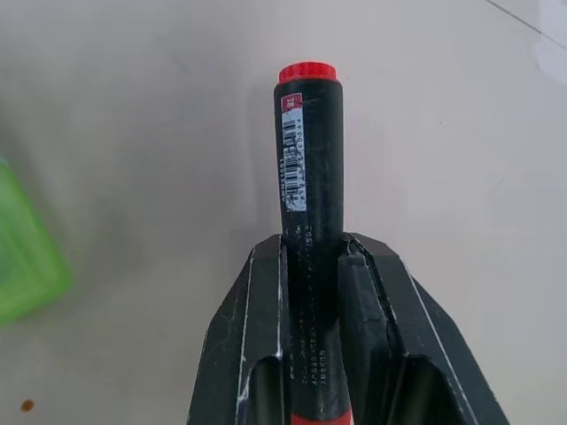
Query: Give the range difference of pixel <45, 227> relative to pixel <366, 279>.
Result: ~2.5 cm
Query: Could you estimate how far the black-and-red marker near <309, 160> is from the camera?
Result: ~8.3 cm
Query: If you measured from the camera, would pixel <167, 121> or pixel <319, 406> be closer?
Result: Pixel <319, 406>
